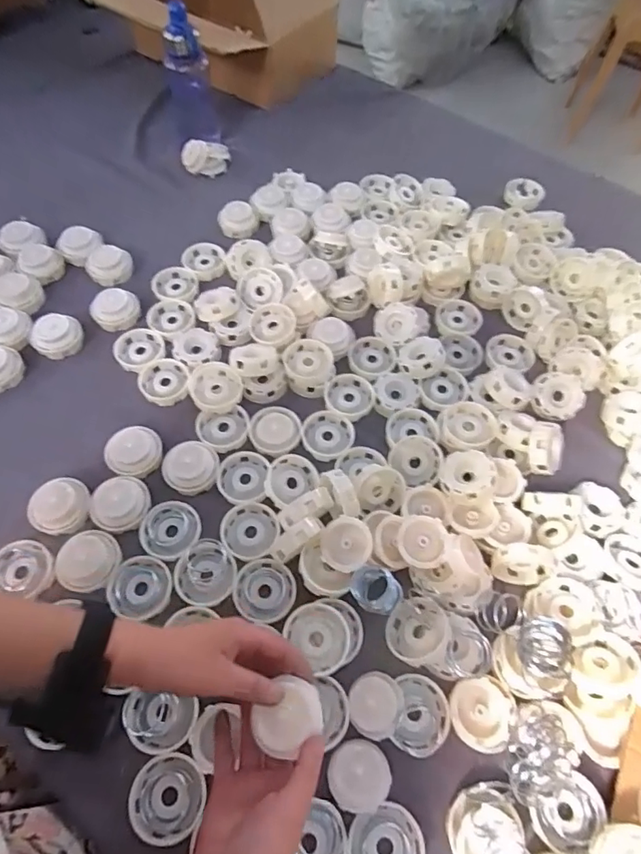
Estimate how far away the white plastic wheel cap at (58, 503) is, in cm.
53.1
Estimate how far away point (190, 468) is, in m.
0.547
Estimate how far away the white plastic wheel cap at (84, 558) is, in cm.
50.6
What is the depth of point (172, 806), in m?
0.412
